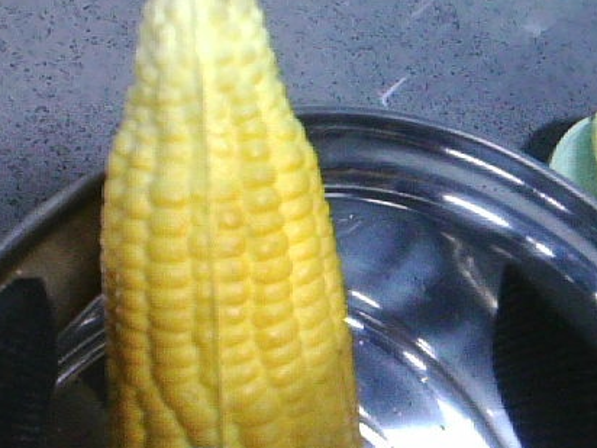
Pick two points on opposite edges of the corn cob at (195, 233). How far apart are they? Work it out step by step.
Actual size ≈ 4.0 cm
Edges: (101, 238), (330, 228)
Size in pixels = sqrt((330 - 101)^2 + (238 - 228)^2) = 229 px
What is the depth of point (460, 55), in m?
0.443
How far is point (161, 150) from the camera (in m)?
0.114
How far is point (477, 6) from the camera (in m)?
0.477
